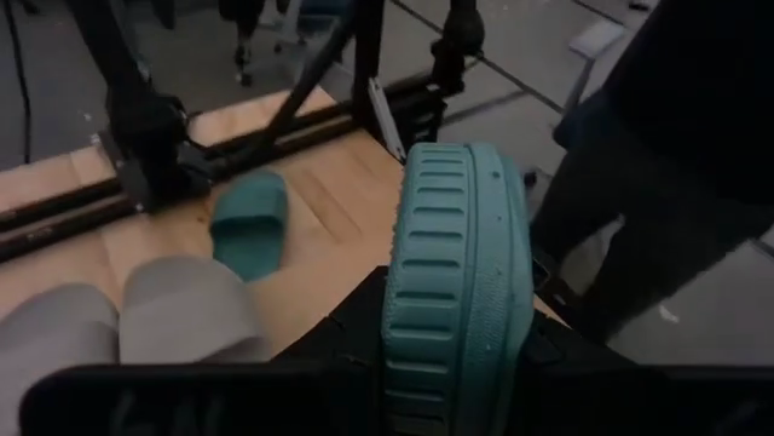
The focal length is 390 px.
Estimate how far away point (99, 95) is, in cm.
207.4
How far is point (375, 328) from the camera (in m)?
0.071
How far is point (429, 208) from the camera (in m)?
0.081
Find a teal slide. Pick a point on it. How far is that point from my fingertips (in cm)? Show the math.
Where the fingertips would meet: at (425, 290), depth ≈ 11.0 cm
Teal slide: at (454, 362), depth ≈ 6.7 cm
Ahead = object depth - fingertip depth = 6.7 - 11.0 = -4.3 cm
Right of the fingertips ≈ 0.1 cm
Down from the fingertips ≈ 0.5 cm
Straight-line distance = sqrt(ahead^2 + right^2 + down^2) = sqrt((-4.3)^2 + 0.1^2 + 0.5^2) = 4.3 cm
